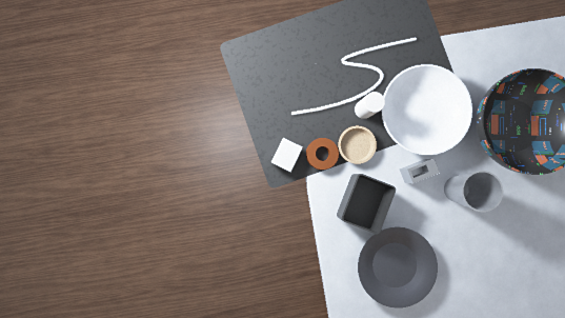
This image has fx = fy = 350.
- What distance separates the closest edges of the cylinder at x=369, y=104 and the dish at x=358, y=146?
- 21 millimetres
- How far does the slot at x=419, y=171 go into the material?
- 28 millimetres
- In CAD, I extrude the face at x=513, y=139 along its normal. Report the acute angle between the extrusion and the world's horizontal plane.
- 90 degrees
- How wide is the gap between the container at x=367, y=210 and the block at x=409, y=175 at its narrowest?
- 41 millimetres
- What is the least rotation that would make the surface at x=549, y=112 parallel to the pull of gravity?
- 54 degrees
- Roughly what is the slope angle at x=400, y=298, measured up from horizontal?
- 28 degrees
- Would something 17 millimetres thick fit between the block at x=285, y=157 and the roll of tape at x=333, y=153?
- Nope
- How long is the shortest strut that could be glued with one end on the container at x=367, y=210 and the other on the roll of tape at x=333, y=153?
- 47 millimetres
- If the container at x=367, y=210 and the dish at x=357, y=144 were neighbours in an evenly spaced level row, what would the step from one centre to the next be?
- 125 millimetres
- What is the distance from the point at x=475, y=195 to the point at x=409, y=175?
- 155 millimetres
